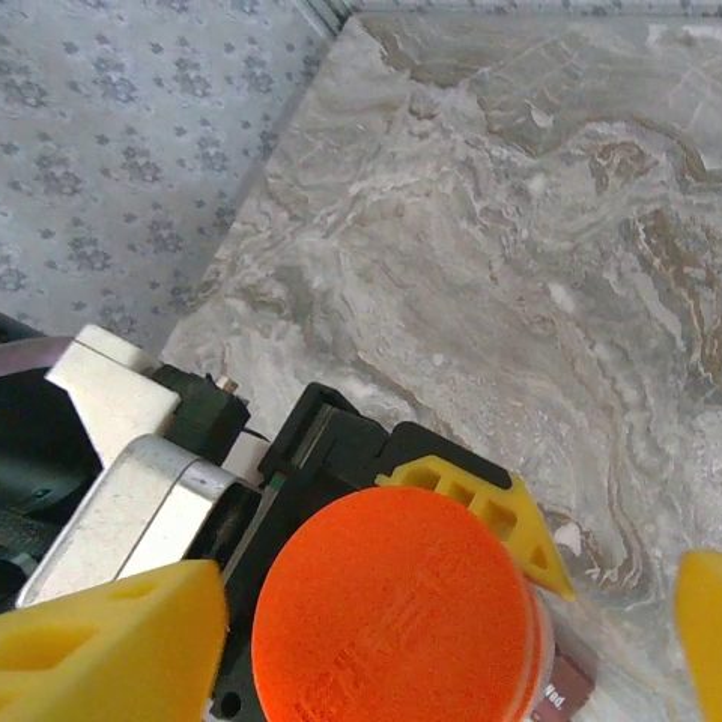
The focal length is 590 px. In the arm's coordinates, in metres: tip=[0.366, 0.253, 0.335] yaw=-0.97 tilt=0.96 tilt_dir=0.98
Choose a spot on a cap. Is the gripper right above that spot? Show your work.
Cap: pixel (388, 624)
Spot straight below the gripper: (468, 586)
Offset right in the picture ≈ -0.013 m
Offset up in the picture ≈ -0.006 m
Picture right, in the arm's axes = (cos(yaw), sin(yaw)) = (cos(-0.97), sin(-0.97)) = (0.565, -0.825)
Picture up, in the arm's axes = (-sin(yaw), cos(yaw)) = (0.825, 0.565)
Move = offset right × picture right + offset up × picture up = -0.013 × (0.565, -0.825) + (-0.006) × (0.825, 0.565) = (-0.012, 0.007) m
New position = tip + move = (0.366, 0.253) + (-0.012, 0.007) = (0.354, 0.260) m
Length of the move = √((-0.012)² + 0.007²) = 0.014 m
Lined up (within 0.02 m)? 0.014 < 0.02, so yes
